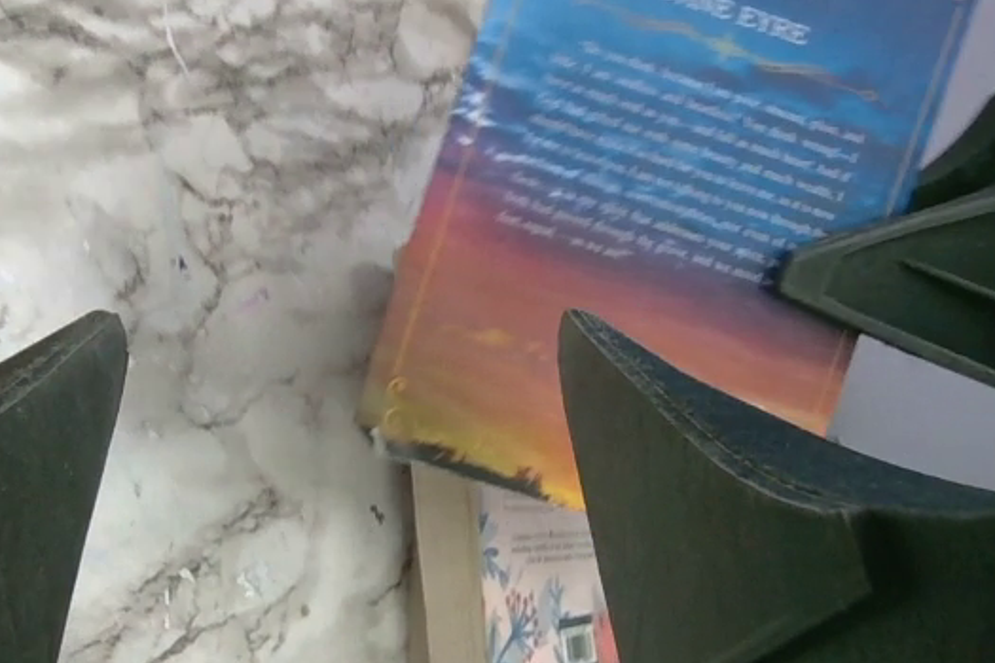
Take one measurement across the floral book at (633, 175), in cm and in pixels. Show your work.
Actual span ~ 11.8 cm
Endpoints: (454, 113), (812, 238)
Apparent span = sqrt((812 - 454)**2 + (238 - 113)**2) = 379 px
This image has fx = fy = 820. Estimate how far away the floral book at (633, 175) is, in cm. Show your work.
Depth = focal length * actual span / apparent span = 820 * 11.8 / 379 = 25.5 cm
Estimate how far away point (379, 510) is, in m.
0.354
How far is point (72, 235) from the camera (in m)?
0.292
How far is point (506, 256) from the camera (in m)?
0.250
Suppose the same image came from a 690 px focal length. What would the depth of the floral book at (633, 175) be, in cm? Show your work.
Depth = focal length * actual span / apparent span = 690 * 11.8 / 379 = 21.5 cm
